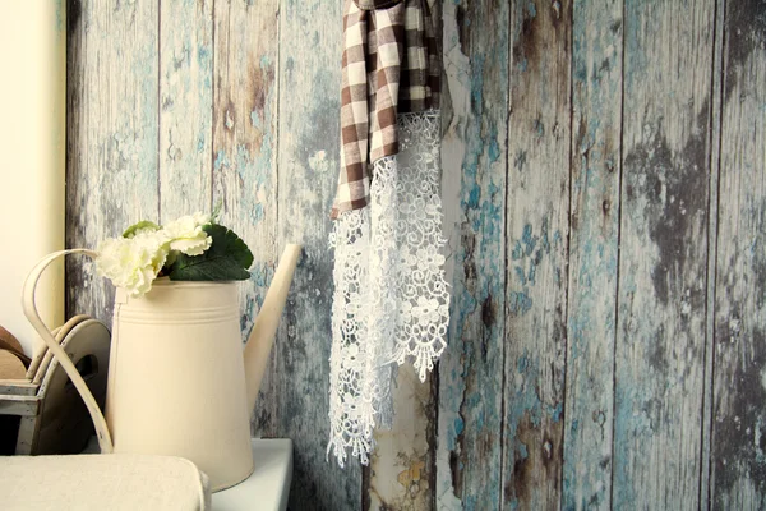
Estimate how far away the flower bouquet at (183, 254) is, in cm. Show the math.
Edges: (95, 269), (248, 246)
Real size ≈ 22.5 cm
Apparent size = √((248 - 95)² + (269 - 246)²) = 155 px
Focal length ≈ 510 px
Depth = focal length × real size / apparent size = 510 × 22.5 / 155 = 74.0 cm
